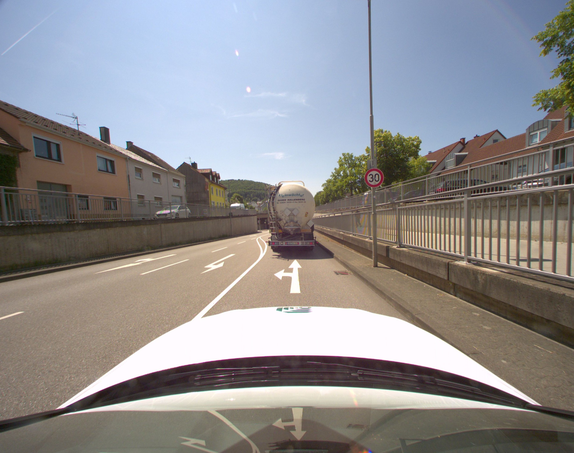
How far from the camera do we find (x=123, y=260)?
33.6ft

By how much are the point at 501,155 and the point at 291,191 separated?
25.5 ft

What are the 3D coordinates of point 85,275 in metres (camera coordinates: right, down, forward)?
(-6.83, 1.65, 7.15)

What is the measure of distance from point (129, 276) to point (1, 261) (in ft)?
14.7

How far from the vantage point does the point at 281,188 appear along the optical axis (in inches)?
429

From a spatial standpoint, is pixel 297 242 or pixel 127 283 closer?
pixel 127 283

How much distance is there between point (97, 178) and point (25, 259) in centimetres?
1401

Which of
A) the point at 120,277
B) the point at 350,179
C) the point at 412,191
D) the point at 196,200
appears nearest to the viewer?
the point at 120,277

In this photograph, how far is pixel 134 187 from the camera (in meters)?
23.2

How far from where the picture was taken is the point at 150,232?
1456 cm

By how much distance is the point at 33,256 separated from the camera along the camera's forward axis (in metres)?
7.99

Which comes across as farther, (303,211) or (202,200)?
(202,200)

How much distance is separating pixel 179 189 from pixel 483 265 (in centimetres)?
3640

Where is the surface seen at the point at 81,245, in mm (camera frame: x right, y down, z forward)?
(-9563, 926, 9805)

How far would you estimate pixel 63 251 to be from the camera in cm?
903

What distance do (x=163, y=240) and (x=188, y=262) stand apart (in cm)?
814

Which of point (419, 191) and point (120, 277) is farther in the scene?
point (419, 191)

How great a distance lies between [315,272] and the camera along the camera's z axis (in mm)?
6852

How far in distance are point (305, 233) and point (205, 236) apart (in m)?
15.8

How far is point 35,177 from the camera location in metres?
14.0

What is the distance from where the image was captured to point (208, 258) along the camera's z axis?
10.6 m

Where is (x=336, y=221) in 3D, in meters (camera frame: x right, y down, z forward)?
(3.21, -0.29, 15.02)

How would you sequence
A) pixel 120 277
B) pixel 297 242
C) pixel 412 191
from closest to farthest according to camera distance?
pixel 120 277
pixel 297 242
pixel 412 191
